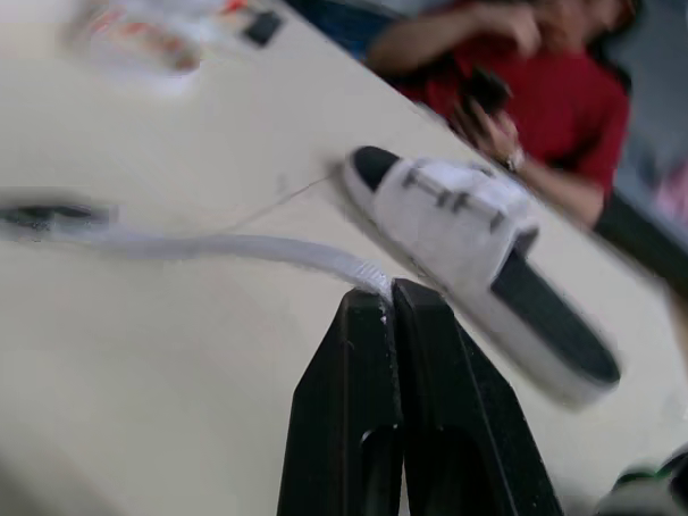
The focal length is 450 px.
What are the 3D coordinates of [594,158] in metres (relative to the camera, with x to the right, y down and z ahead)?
(0.515, -0.205, 0.910)

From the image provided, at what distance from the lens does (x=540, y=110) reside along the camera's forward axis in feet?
2.965

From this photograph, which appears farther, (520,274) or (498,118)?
(498,118)

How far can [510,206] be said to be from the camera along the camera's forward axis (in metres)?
0.315

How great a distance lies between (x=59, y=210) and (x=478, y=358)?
8.80 inches

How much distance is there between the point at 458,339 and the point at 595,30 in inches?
41.68

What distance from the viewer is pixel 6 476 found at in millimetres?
143

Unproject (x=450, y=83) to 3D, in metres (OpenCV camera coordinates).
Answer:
(0.201, -0.331, 0.844)

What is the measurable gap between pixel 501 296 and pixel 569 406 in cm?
9.1

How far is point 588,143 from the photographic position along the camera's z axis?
0.921m

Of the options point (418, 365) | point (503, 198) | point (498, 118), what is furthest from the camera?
point (498, 118)

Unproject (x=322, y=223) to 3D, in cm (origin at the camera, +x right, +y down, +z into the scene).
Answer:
(-1.5, -2.5, 31.9)

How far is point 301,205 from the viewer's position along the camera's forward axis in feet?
1.056

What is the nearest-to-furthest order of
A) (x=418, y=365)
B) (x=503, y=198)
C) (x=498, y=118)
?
(x=418, y=365) → (x=503, y=198) → (x=498, y=118)

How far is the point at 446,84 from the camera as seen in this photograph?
84.5cm

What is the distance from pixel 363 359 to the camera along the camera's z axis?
67 millimetres

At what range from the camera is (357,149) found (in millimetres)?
366

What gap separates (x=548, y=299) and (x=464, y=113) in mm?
567

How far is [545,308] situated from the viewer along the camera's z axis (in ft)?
1.091

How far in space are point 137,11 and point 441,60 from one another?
673 mm

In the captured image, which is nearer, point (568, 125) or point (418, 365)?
point (418, 365)

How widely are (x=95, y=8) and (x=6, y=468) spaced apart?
0.347 meters

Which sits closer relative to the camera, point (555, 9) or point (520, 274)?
point (520, 274)
